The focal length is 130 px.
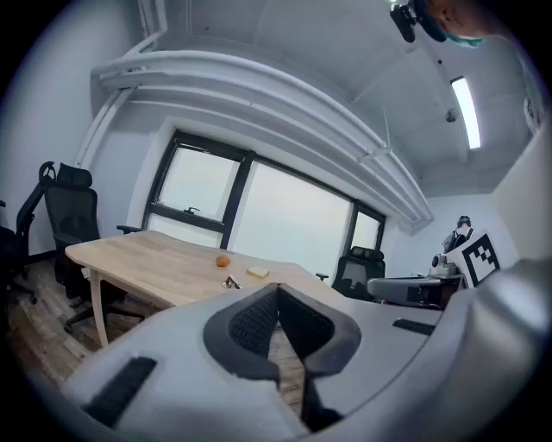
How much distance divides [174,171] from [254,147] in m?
0.902

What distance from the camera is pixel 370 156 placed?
3.619 feet

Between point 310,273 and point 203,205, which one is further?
point 203,205

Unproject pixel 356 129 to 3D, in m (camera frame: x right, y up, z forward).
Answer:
(0.723, 0.819, 0.922)

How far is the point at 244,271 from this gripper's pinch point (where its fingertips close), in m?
0.687

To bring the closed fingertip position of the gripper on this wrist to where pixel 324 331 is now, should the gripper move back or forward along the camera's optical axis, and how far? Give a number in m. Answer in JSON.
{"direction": "back", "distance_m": 0.055}

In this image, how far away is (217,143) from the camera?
1233mm

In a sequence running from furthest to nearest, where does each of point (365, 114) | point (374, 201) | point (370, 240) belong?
point (370, 240) → point (374, 201) → point (365, 114)

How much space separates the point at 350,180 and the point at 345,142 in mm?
522

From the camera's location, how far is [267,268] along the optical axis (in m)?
0.873

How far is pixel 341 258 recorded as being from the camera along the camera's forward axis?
1522 millimetres

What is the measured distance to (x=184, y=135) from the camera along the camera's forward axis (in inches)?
43.48

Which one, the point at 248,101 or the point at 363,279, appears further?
the point at 363,279

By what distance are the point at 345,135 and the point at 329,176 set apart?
1.712ft

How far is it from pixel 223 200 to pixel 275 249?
0.815 meters

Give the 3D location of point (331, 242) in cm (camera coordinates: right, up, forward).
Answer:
(79.6, -32.2, 177.7)

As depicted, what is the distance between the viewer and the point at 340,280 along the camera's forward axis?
137.0 centimetres

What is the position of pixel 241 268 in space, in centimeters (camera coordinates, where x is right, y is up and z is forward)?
(-21.5, -29.4, 75.2)

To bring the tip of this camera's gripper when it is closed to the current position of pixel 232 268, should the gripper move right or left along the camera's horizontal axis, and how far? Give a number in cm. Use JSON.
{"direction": "left", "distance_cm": 26.1}

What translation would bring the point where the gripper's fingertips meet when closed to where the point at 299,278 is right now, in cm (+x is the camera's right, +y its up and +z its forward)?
(15.1, -34.5, 72.2)

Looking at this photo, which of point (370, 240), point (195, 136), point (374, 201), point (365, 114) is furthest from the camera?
point (370, 240)

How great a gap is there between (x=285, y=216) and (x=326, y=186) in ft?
2.308

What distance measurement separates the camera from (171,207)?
115.5 cm

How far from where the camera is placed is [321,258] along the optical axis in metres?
1.728

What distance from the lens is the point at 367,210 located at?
6.244 feet

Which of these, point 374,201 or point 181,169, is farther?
point 374,201

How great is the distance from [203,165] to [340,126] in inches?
56.01
